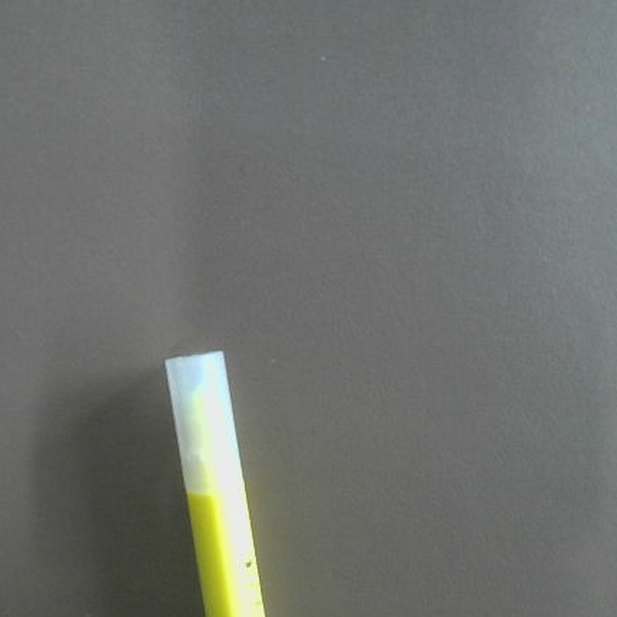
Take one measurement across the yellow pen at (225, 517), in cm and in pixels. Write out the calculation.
Actual size ≈ 1.5 cm
Edges: (192, 523), (248, 514)
Size in pixels = √((248 − 192)² + (523 − 514)²) = 57 px
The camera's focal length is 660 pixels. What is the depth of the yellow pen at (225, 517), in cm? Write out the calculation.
Distance from the camera = focal length × actual size / size in pixels = 660 × 1.5 / 57 = 17.4 cm
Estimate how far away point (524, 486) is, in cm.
18.9
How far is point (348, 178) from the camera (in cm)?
18.5
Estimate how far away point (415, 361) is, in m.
0.19
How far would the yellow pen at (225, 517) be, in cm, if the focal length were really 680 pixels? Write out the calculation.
Distance from the camera = focal length × actual size / size in pixels = 680 × 1.5 / 57 = 17.9 cm
